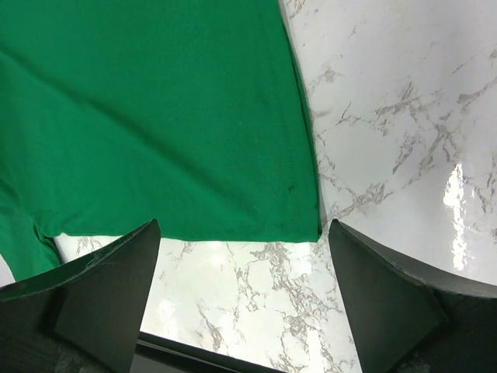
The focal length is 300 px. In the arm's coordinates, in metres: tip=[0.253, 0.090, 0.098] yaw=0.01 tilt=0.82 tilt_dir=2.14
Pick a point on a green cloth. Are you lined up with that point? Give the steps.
Green cloth: at (159, 109)
Spot straight below the gripper: (303, 194)
Offset right in the picture: about -0.134 m
Offset up in the picture: about 0.065 m
Picture right, in the arm's axes = (cos(yaw), sin(yaw)) = (cos(0.01), sin(0.01)) = (1.000, 0.010)
Picture up, in the arm's axes = (-sin(yaw), cos(yaw)) = (-0.010, 1.000)
Move = offset right * picture right + offset up * picture up = -0.134 * (1.000, 0.010) + 0.065 * (-0.010, 1.000) = (-0.135, 0.064) m
Target = tip + move = (0.253, 0.090) + (-0.135, 0.064) = (0.118, 0.154) m
Length of the move = sqrt((-0.135)^2 + 0.064^2) = 0.149 m
Lined up (within 0.02 m)? 0.149 >= 0.02, so no
